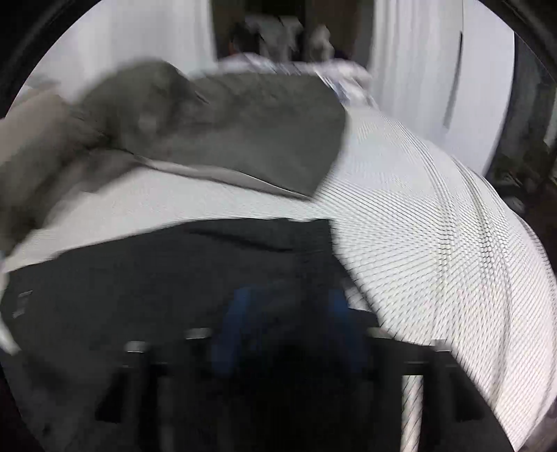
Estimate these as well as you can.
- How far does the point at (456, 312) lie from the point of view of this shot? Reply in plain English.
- Looking through the camera, the point at (456, 312) is about 179 mm away.
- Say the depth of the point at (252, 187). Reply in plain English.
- In camera coordinates, the point at (252, 187) has a depth of 329 mm.
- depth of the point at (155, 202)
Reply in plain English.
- The point at (155, 202) sits 368 mm from the camera.
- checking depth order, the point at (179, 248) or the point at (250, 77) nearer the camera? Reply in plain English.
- Checking the point at (179, 248) against the point at (250, 77), the one with less depth is the point at (179, 248).
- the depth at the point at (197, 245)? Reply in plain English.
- From the viewpoint of this photo, the point at (197, 245) is 271 mm away.
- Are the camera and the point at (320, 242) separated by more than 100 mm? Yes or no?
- Yes.
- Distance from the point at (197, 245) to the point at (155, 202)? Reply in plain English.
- The direct distance between the point at (155, 202) and the point at (197, 245) works out to 191 mm.
